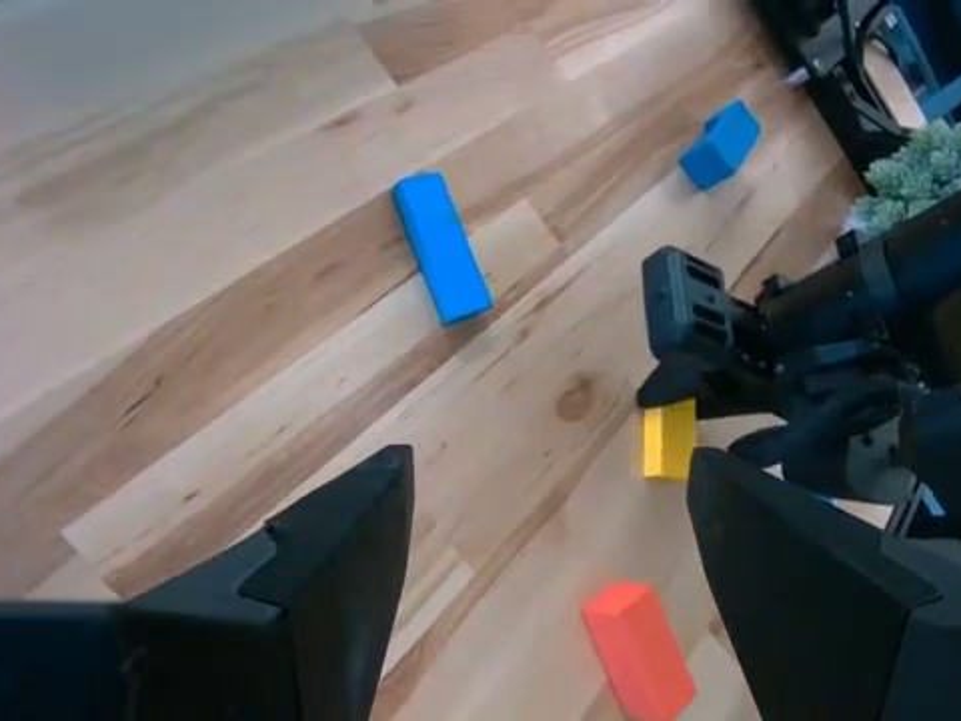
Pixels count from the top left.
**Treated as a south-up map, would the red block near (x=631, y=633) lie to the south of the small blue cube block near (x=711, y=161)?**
No

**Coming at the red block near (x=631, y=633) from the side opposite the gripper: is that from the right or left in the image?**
Right

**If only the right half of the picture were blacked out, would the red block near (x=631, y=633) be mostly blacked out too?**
Yes

